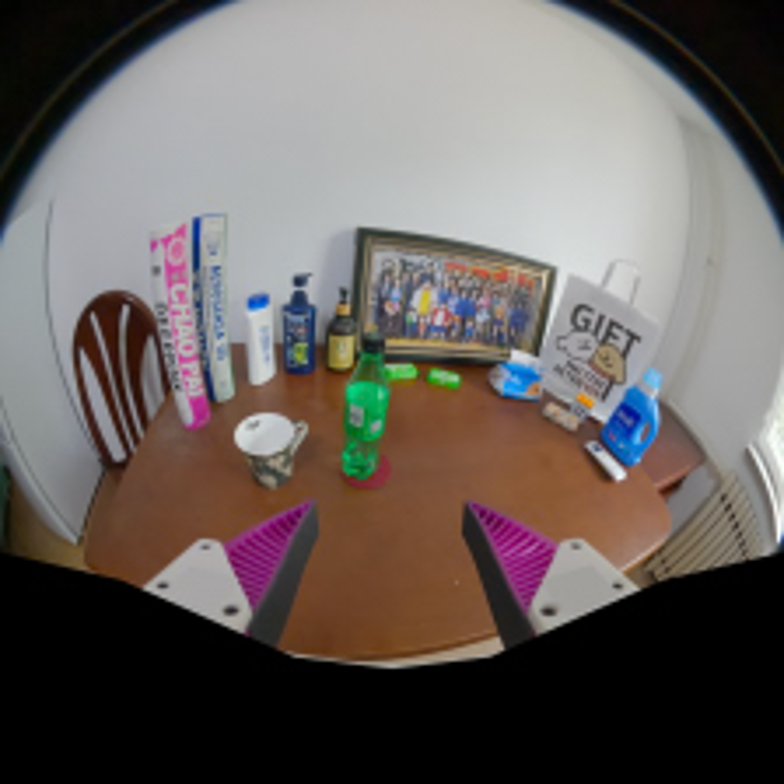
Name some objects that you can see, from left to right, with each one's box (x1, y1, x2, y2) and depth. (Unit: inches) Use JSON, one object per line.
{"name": "pink and white box", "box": [150, 220, 210, 430], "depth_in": 13.0}
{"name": "white patterned mug", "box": [234, 413, 308, 490], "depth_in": 18.5}
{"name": "white shampoo bottle", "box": [245, 294, 276, 385], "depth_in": 23.2}
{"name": "dark blue pump bottle", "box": [284, 273, 315, 374], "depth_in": 25.5}
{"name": "red round coaster", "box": [340, 455, 392, 490], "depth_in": 20.7}
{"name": "green plastic bottle", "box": [343, 332, 392, 480], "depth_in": 15.8}
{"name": "framed group photo", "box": [354, 228, 556, 364], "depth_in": 31.6}
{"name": "green plastic bottle", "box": [427, 368, 462, 388], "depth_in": 30.8}
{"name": "blue tissue pack", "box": [490, 350, 542, 399], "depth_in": 30.4}
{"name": "white gift bag", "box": [542, 262, 658, 420], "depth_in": 27.5}
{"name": "white remote control", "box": [584, 441, 626, 483], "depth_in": 24.7}
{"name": "blue detergent bottle", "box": [602, 368, 662, 466], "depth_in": 23.2}

